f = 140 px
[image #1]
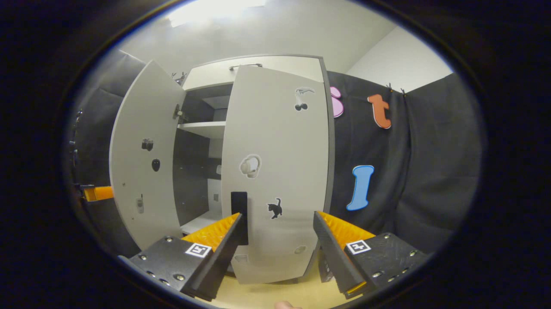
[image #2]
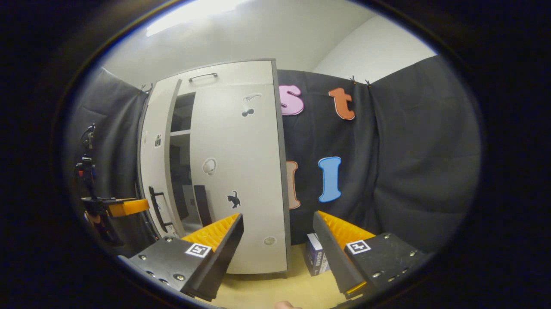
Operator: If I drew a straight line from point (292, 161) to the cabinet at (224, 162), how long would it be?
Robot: 45.2 centimetres
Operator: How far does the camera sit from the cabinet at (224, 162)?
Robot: 38.1 centimetres
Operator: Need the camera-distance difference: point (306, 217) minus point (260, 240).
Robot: 41.4 centimetres
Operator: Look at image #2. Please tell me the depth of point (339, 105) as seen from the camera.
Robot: 79.3 centimetres
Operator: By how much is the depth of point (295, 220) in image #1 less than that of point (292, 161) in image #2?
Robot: 43.2 centimetres
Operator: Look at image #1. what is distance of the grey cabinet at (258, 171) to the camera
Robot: 30.5 centimetres
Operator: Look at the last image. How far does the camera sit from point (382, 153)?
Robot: 76.6 centimetres
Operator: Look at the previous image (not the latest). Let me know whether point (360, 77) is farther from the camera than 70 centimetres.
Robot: Yes
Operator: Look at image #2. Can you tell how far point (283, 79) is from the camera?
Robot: 79.1 centimetres
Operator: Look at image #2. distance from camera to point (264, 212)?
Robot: 38.2 centimetres
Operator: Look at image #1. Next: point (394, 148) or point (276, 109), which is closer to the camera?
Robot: Point (276, 109)
